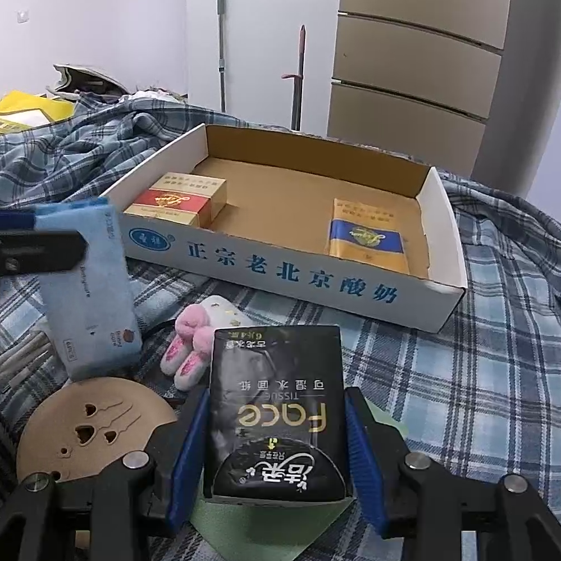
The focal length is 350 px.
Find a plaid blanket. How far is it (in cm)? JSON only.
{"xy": [536, 383], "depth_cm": 17.2}
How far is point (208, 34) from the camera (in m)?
1.354
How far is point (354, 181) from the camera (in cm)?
32.2
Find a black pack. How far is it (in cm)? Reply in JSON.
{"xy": [277, 446], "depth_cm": 10.1}
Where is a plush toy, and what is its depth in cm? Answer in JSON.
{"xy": [187, 357], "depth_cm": 16.4}
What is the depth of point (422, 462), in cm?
7.4
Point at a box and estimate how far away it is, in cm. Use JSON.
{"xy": [268, 178], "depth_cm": 31.9}
